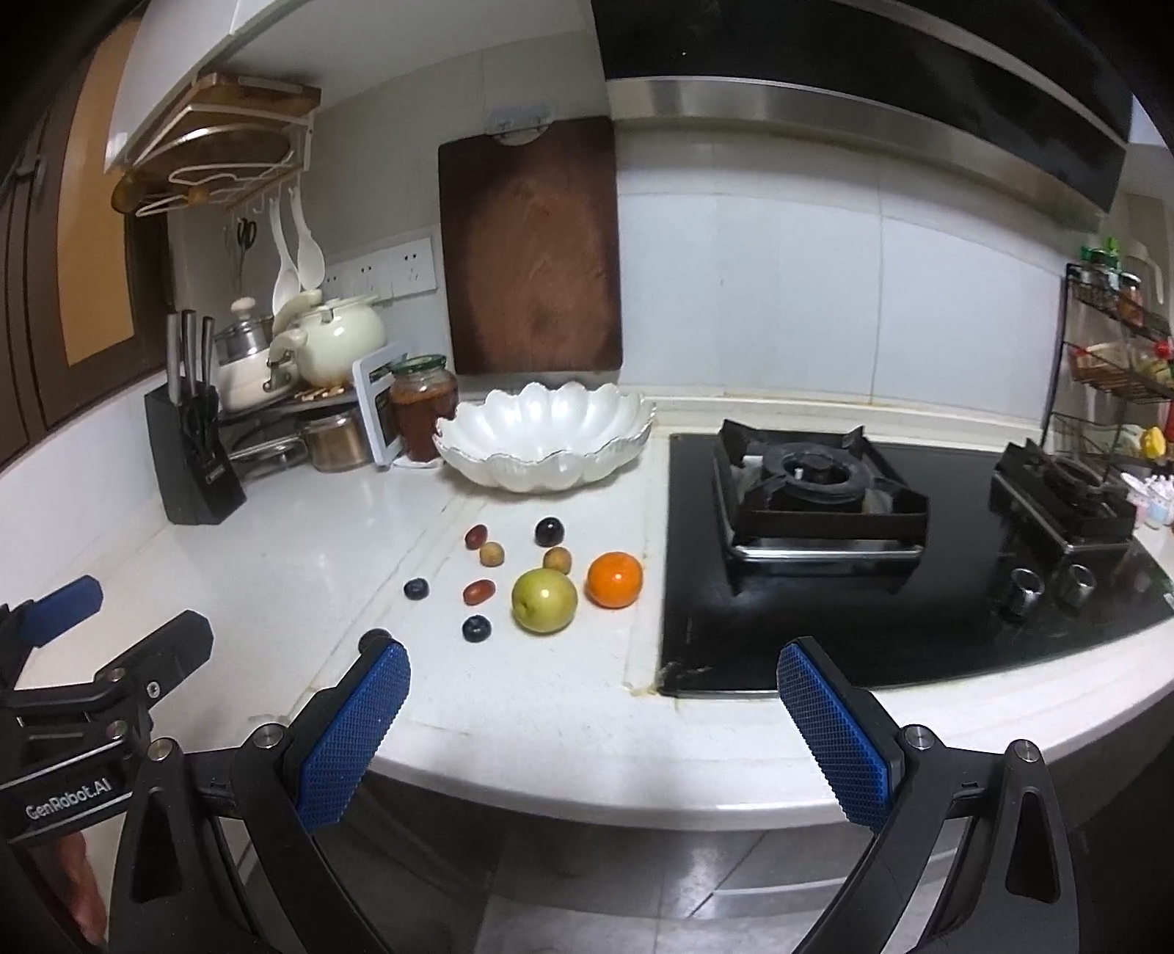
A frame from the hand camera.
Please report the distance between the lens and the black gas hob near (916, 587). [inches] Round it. approx. 13 inches
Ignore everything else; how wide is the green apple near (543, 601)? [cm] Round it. approx. 5 centimeters
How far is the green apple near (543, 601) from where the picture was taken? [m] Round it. approx. 0.31 meters
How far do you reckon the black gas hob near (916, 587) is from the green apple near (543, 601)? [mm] approx. 325 millimeters
